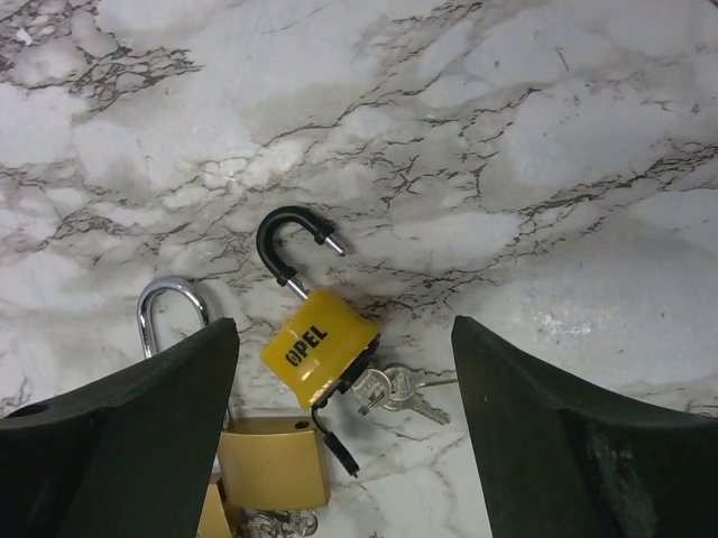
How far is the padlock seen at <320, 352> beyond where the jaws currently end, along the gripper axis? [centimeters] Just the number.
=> 1.6
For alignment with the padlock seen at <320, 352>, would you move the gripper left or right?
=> left
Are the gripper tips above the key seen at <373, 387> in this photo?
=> yes
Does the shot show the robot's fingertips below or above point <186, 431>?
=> above
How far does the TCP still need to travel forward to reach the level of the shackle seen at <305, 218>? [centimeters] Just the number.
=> 6.9
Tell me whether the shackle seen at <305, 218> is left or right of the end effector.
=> left
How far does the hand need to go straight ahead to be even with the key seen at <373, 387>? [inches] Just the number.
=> 0.4
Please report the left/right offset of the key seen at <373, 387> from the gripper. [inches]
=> right 0.4
